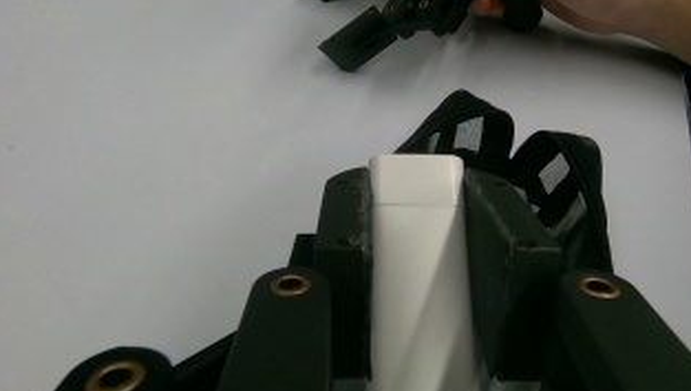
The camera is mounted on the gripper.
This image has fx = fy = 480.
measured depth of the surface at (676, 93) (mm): 291
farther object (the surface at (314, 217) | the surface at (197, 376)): surface at (314, 217)
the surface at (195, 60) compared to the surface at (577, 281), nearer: surface at (577, 281)
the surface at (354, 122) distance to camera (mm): 263
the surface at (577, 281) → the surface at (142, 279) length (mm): 180
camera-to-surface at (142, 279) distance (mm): 204
